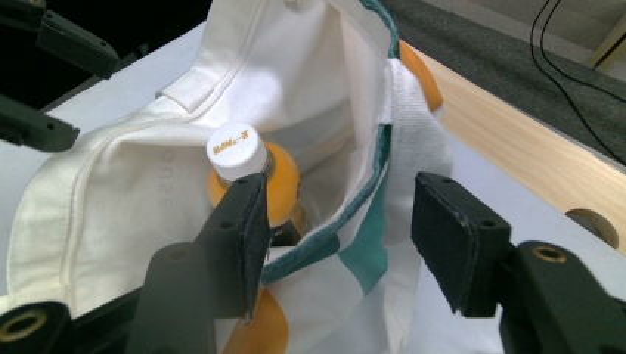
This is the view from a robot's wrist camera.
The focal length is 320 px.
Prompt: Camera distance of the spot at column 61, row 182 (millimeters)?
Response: 184 mm

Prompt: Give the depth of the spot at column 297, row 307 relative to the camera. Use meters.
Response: 0.272 m

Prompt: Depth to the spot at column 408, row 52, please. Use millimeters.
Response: 239 mm

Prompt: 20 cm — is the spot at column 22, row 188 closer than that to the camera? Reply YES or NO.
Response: NO

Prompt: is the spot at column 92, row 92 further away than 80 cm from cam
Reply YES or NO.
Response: NO

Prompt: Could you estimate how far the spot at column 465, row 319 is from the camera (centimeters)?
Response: 27.0 cm

